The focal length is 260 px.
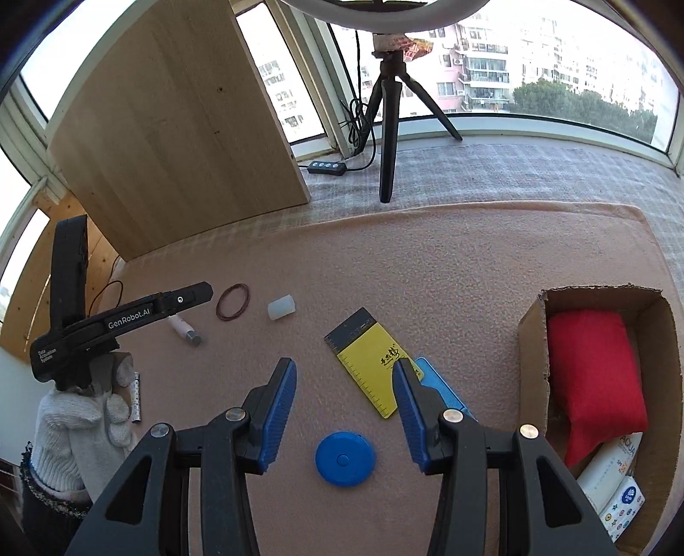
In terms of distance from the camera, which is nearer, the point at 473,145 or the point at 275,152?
the point at 275,152

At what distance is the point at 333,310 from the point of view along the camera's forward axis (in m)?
0.27

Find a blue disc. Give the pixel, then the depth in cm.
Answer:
(345, 459), 18.6 cm

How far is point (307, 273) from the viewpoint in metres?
0.30

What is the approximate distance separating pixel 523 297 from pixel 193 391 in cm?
38.3

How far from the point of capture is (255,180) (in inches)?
13.39

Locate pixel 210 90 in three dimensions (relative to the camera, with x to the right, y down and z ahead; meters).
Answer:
(-0.169, -0.263, 0.226)

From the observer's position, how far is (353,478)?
0.580ft

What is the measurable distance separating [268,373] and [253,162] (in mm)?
276

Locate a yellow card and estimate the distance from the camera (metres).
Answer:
(369, 362), 0.230 metres

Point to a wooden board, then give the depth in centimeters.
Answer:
(170, 128), 26.3 centimeters

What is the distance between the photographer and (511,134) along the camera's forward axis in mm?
326

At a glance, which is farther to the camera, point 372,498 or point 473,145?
point 473,145

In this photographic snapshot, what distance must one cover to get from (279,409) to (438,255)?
0.23 metres

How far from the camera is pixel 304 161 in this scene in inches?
16.73

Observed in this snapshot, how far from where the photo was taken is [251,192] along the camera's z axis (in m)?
0.36

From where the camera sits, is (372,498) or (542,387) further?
(372,498)

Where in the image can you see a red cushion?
(594, 377)

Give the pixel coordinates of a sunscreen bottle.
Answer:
(611, 466)

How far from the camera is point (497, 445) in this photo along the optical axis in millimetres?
64

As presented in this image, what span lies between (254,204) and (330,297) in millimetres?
214

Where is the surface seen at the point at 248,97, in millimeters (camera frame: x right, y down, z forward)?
(-117, -245, 240)

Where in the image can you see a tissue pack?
[622,509]
